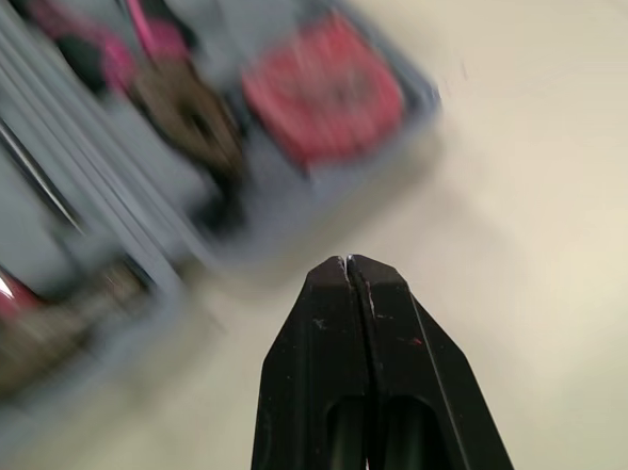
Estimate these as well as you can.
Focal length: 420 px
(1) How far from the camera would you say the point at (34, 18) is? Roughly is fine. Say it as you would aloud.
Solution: fourteen centimetres
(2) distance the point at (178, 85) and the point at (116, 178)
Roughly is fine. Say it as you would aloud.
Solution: four centimetres
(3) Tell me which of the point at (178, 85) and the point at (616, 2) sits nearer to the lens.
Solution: the point at (178, 85)
